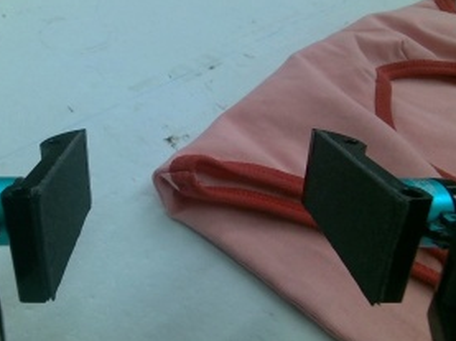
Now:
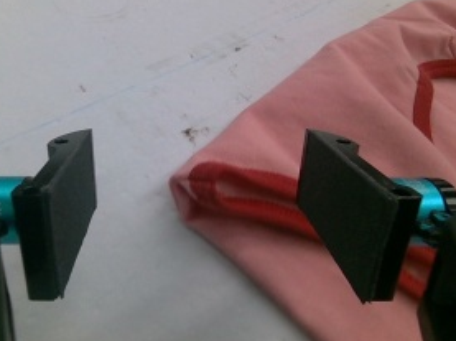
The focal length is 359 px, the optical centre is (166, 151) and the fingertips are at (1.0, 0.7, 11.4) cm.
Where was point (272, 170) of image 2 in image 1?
[247, 161]
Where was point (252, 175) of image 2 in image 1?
[229, 165]
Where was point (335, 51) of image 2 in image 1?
[298, 60]
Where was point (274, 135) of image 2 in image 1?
[248, 134]
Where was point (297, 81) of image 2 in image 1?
[266, 87]
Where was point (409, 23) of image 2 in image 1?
[363, 33]
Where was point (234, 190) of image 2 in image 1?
[213, 178]
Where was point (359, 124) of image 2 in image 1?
[325, 117]
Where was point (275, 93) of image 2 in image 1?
[247, 98]
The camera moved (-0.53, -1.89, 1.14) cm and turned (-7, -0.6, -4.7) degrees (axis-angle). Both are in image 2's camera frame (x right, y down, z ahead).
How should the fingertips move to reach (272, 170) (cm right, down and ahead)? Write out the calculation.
Match in image 1: (247, 161)
Lens distortion: small
With the camera's turn undone = (247, 161) rotated by (7, 0.6, 4.7) degrees = (252, 124)
Parallax in y = 124 - 170 = -46 px
Pixels from centre = 124 - 151 = -27 px
Depth = (focal length × move down - pixels from centre × move ahead) / parallax = (359 × (-1.89) - (-27) × 1.14) / (-46) = (-678.51 - (-30.78)) / (-46) = -647.73 / (-46) = 14.1 cm
Right of the camera = (x - centre x) × depth / focal length = (272 - 166) × 14.1 / 359 = 4.2 cm
Down from the camera = (y - centre y) × depth / focal length = (170 - 151) × 14.1 / 359 = 0.7 cm
Offset = (right, down, depth) - fingertips = (4.2, 0.7, 14.1) - (1.0, 0.7, 11.4) = (3.2, 0.0, 2.7) cm
Would the fingertips close on that exact spot? no
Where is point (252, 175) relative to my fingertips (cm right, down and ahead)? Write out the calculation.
Match in image 1: (229, 165)
Lens distortion: small
With the camera's turn undone = (229, 165) rotated by (7, 0.6, 4.7) degrees = (233, 126)
Parallax in y = 126 - 175 = -49 px
Pixels from centre = 126 - 151 = -25 px
Depth = (focal length × move down - pixels from centre × move ahead) / parallax = (359 × (-1.89) - (-25) × 1.14) / (-49) = (-678.51 - (-28.5)) / (-49) = -650.01 / (-49) = 13.3 cm
Right of the camera = (x - centre x) × depth / focal length = (252 - 166) × 13.3 / 359 = 3.2 cm
Down from the camera = (y - centre y) × depth / focal length = (175 - 151) × 13.3 / 359 = 0.9 cm
Offset = (right, down, depth) - fingertips = (3.2, 0.9, 13.3) - (1.0, 0.7, 11.4) = (2.2, 0.2, 1.9) cm
Would the fingertips close on that exact spot? no
